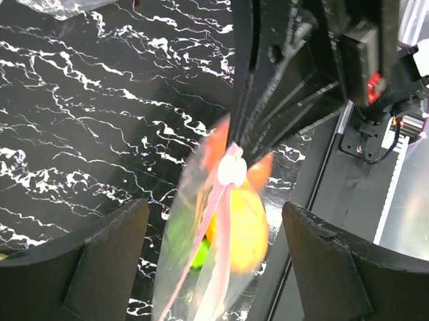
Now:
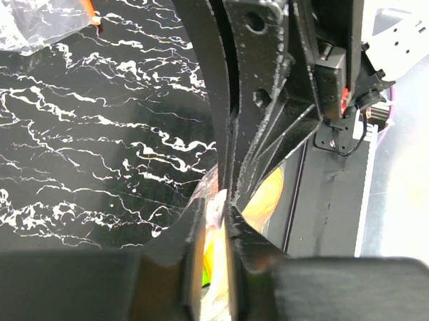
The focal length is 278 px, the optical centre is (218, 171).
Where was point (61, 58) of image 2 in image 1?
[94, 27]
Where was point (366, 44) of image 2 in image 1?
[415, 47]
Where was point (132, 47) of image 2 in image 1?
[167, 24]
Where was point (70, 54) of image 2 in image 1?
[103, 24]
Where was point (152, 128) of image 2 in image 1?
[176, 109]
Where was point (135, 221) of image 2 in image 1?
[146, 200]
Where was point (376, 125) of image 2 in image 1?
[407, 137]
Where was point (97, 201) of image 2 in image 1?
[111, 175]
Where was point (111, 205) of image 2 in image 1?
[125, 181]
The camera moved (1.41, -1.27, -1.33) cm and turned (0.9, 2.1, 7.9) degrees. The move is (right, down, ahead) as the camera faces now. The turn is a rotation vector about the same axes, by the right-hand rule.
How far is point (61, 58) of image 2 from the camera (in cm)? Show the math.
Same point in image 1: (94, 27)
Lens distortion: small
Corrected for the turn = (94, 27) rotated by (-0.9, -2.1, -7.9) degrees = (64, 49)
Parallax in y = 49 - 58 = -9 px, too small to triangulate
Depth by eye ≈ 57.4 cm
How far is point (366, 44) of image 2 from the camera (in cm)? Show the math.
Same point in image 1: (415, 47)
Lens distortion: small
Corrected for the turn = (415, 47) rotated by (-0.9, -2.1, -7.9) degrees = (381, 31)
Parallax in x = 381 - 366 = 15 px
Pixels from centre = 381 - 218 = 163 px
Depth = (focal length × move right - pixels from centre × move ahead) / parallax = (278 × 1.41 - 163 × (-1.33)) / 15 = (391.98 - (-216.79)) / 15 = 608.77 / 15 = 40.6 cm
